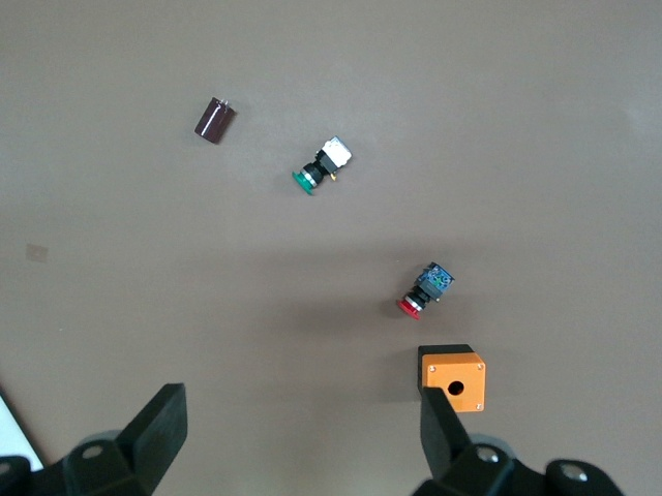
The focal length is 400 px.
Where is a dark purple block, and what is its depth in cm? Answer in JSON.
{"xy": [217, 118], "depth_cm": 51.0}
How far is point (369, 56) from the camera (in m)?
0.518
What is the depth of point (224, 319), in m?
0.579
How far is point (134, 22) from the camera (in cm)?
51.1
